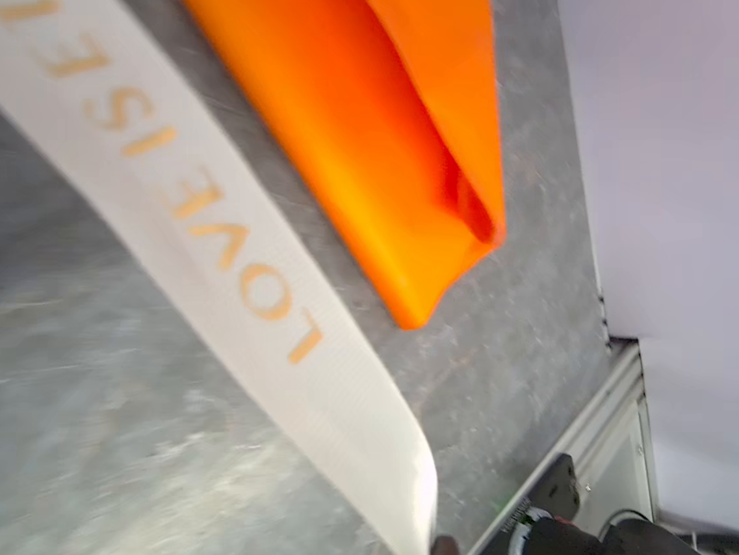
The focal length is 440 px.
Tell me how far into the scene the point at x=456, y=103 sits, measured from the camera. about 10.4 in
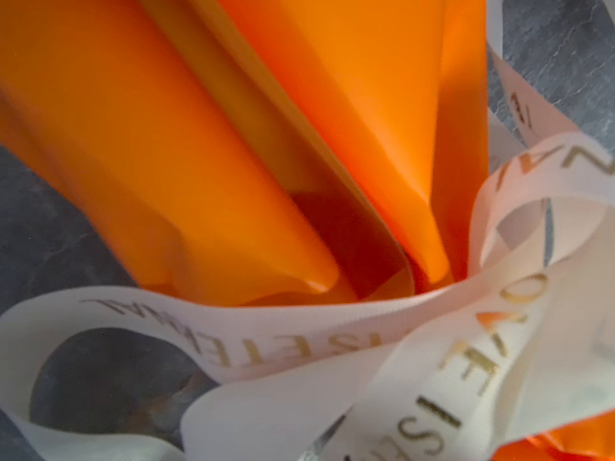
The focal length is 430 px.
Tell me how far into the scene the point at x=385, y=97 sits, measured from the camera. about 2.8 in
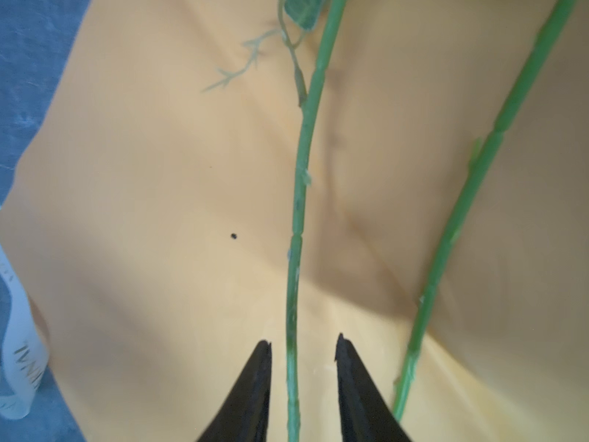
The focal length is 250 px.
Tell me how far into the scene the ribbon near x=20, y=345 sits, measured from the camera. about 8.4 in
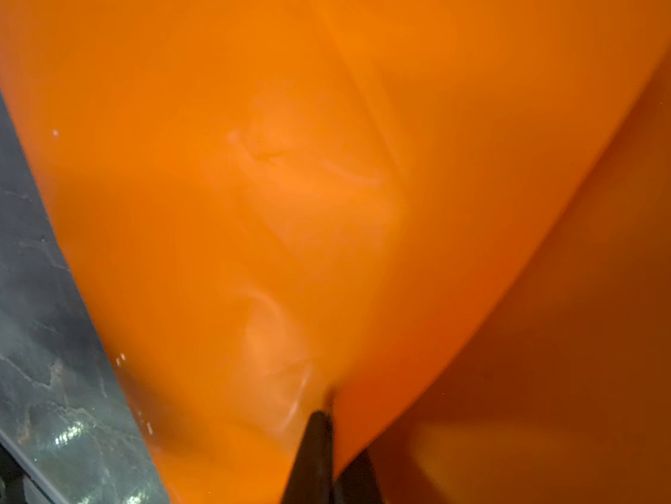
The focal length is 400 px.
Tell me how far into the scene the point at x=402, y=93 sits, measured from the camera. about 2.3 in
